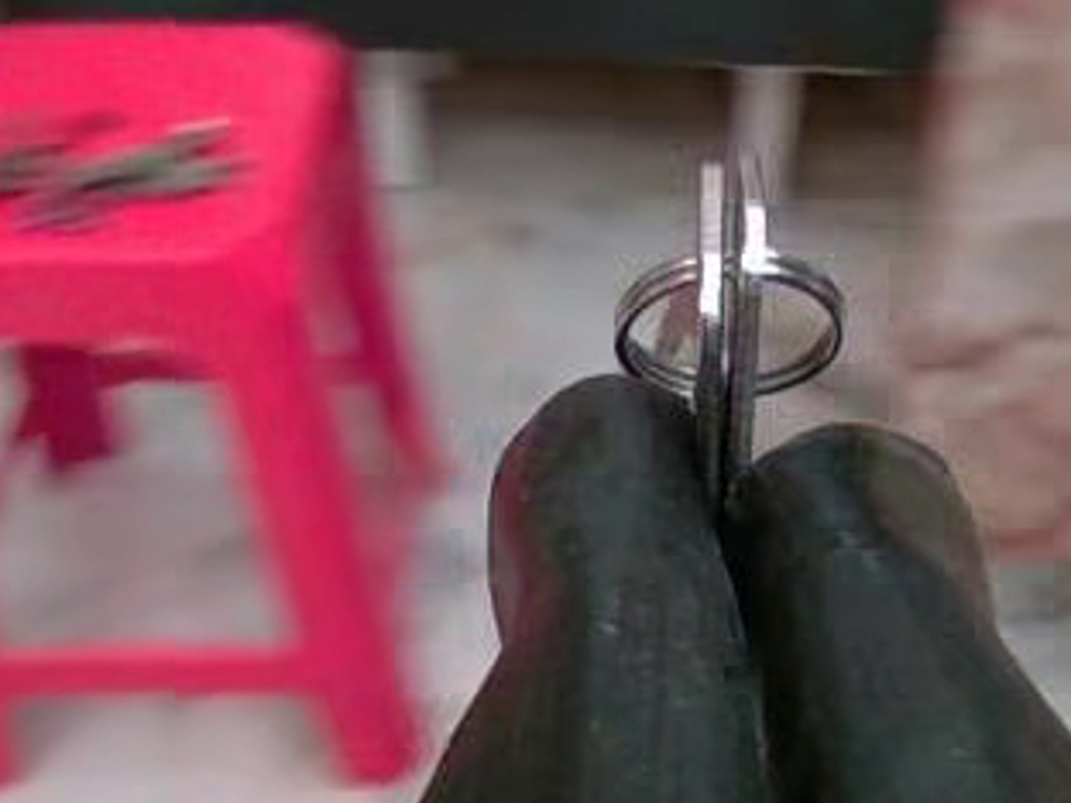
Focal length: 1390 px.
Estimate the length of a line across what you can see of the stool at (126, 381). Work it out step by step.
True span ≈ 44.0 cm
Edges: (48, 24), (195, 691)
Span in the image = √((195 - 48)² + (691 - 24)²) = 683 px
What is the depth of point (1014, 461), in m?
0.808
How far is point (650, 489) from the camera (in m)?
0.085
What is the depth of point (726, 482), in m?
0.093
